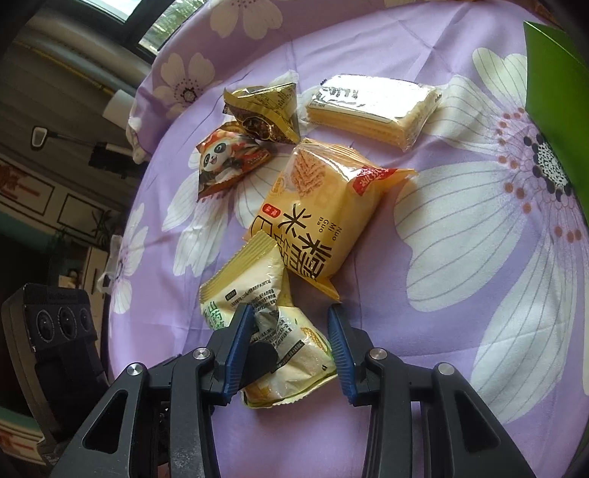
### Tell me how far into the scene the surface at [150, 84] sits, measured from the camera.
Close to 460 mm.

### Tell me how far into the scene the surface at [160, 408] sits, measured from the camera.
Close to 59 mm.

### Tell me how far into the scene the surface at [176, 129] sits, measured from the camera.
Close to 436 mm.

### Tell me how far into the scene the surface at [251, 182] sits, measured from the camera.
Close to 204 mm.

### Tell me how far into the scene the surface at [262, 334] sits, measured from the camera.
Close to 110 mm.

### Tell me how far into the scene the surface at [188, 344] sits, measured from the camera.
Close to 174 mm.

